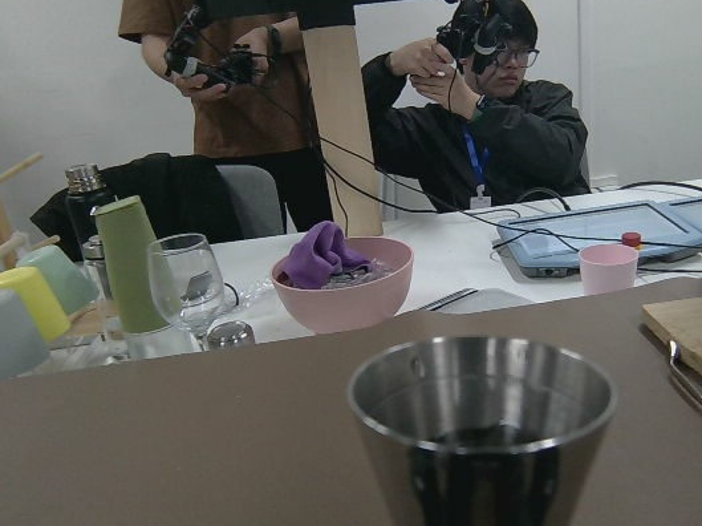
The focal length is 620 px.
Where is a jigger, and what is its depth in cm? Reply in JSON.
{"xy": [499, 502], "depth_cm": 19.6}
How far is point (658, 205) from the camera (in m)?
1.124
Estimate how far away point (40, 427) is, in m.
0.524
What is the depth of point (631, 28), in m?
2.481
